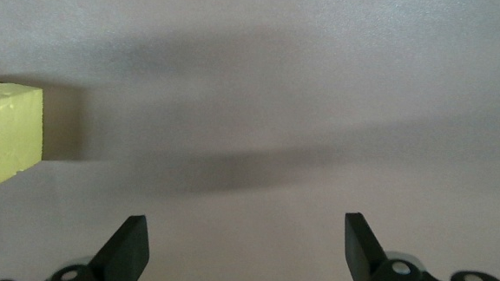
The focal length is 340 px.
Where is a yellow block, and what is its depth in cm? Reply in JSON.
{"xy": [16, 103], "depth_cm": 22.6}
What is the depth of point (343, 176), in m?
0.25
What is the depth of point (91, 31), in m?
0.24
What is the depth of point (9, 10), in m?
0.24
